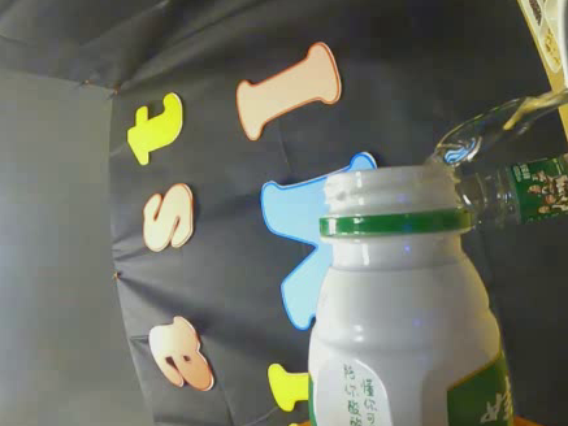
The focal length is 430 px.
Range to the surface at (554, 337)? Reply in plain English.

The camera is separated from the surface at (554, 337) by 585 millimetres.

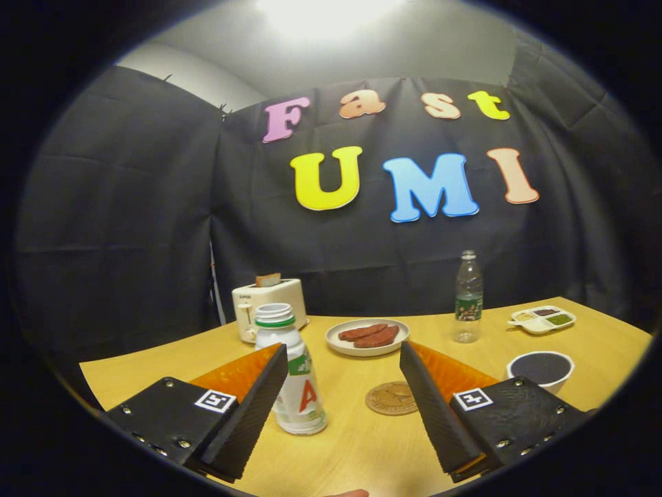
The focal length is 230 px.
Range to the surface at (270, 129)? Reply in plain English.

The camera is separated from the surface at (270, 129) by 935 millimetres.

